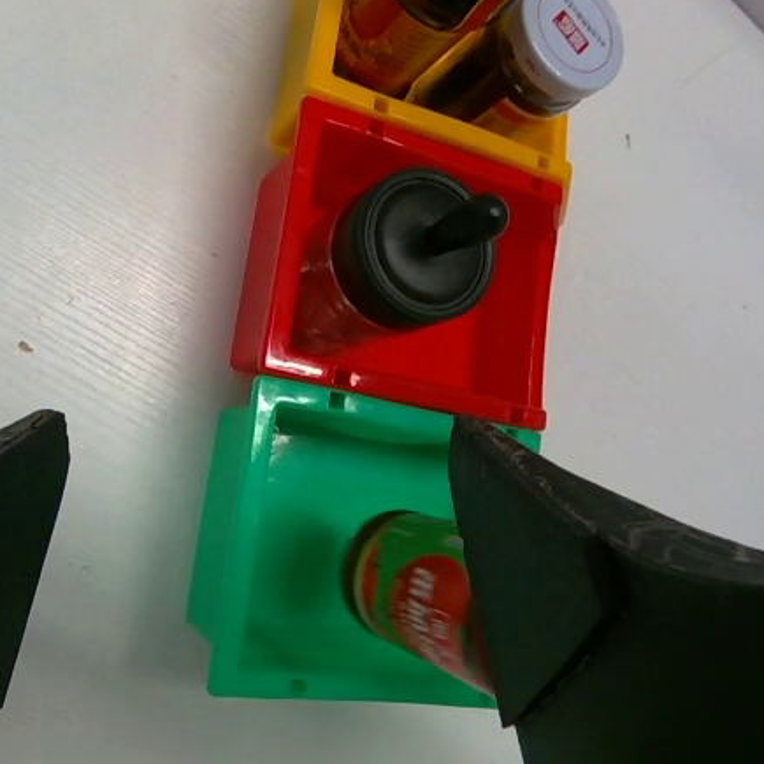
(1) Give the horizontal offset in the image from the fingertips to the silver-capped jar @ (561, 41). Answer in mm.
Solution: 133 right
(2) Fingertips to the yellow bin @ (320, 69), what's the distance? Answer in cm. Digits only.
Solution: 19.7
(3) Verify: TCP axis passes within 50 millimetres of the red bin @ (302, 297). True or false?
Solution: False.
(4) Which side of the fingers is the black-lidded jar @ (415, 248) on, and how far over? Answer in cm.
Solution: 5.6 right
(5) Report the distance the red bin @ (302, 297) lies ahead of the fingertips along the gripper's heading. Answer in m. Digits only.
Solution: 0.124
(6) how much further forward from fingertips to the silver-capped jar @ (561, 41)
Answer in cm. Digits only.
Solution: 22.8
